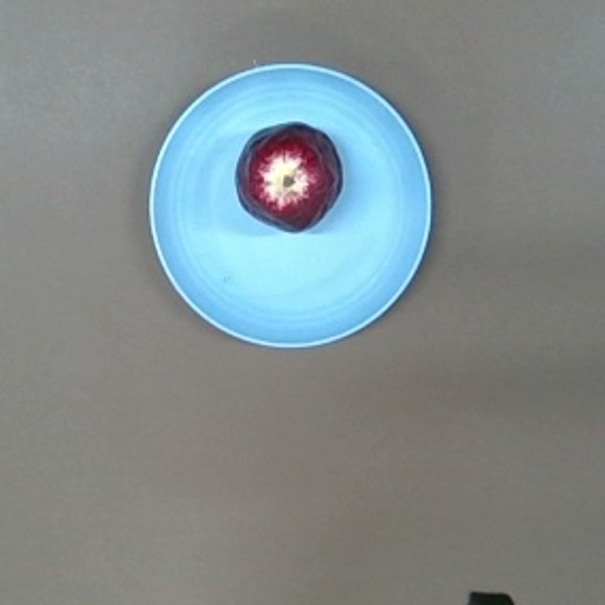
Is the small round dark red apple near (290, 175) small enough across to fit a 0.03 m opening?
No.
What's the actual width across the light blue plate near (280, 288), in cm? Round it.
20
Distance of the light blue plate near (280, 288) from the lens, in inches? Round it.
24
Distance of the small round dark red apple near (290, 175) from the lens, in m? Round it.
0.52
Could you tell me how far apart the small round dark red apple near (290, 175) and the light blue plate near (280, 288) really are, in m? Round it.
0.12
